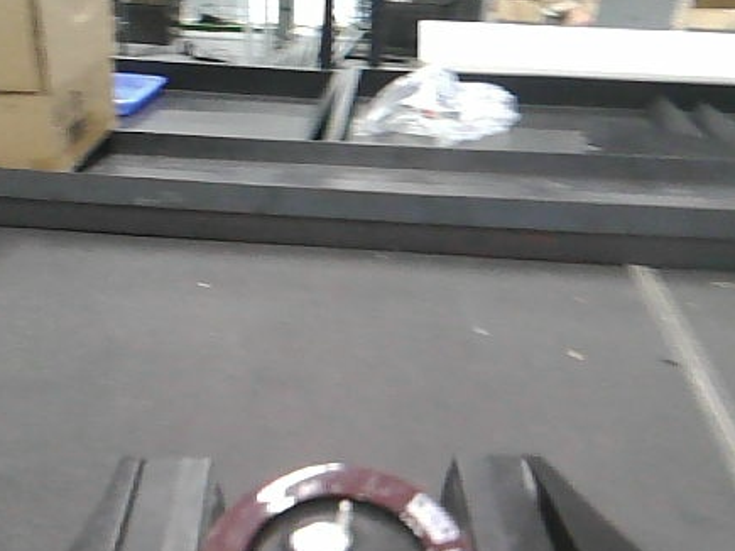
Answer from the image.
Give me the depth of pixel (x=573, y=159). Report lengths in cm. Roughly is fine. 118 centimetres
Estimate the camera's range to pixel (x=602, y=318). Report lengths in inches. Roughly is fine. 34 inches
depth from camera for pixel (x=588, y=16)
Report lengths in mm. 2893 millimetres
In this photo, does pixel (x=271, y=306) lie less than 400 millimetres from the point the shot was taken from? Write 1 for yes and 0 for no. 0
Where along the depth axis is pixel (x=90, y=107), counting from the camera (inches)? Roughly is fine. 44 inches
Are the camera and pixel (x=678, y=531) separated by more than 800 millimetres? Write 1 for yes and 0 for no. 0
